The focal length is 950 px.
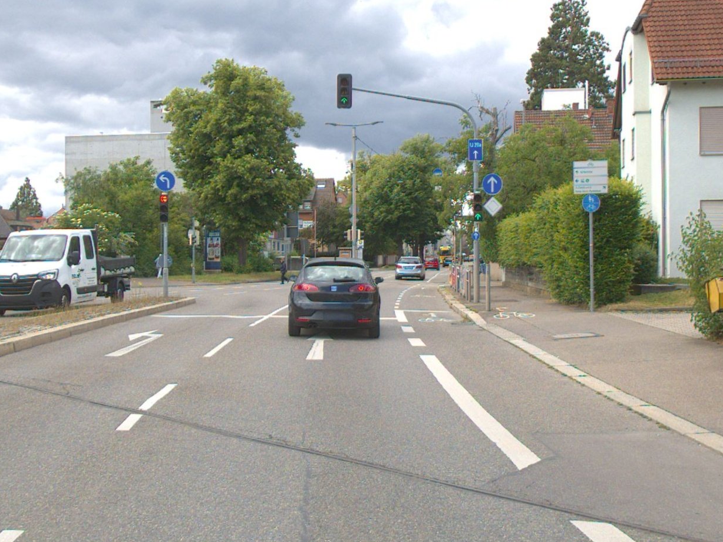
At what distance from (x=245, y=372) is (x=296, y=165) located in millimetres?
58132

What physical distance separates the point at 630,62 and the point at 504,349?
71.6ft

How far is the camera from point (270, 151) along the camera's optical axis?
2642 inches

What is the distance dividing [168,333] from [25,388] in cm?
770

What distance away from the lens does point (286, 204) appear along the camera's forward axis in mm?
74229

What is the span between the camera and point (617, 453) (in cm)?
780

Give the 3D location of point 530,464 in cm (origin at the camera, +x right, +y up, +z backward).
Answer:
(127, -140, -725)

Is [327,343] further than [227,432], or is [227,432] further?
[327,343]

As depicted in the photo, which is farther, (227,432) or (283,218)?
(283,218)

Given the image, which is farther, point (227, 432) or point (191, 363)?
point (191, 363)

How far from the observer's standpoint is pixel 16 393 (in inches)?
402

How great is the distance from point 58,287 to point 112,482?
1959cm

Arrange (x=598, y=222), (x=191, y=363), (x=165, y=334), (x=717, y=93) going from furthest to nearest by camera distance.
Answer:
(x=717, y=93), (x=598, y=222), (x=165, y=334), (x=191, y=363)

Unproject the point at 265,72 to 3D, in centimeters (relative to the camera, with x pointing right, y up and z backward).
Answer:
(-666, 1317, -6581)

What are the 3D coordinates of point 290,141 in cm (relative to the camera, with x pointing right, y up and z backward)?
(-529, 917, -7027)

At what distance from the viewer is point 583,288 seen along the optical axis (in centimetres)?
2377

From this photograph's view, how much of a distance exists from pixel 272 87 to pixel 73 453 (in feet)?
198

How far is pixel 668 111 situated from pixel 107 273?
58.1 feet

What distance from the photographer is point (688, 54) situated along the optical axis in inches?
1173

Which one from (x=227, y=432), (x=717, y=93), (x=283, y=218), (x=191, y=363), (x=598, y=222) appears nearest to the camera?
(x=227, y=432)

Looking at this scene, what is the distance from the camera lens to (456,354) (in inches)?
587

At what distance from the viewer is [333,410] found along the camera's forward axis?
31.8 ft

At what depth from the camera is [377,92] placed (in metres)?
28.7
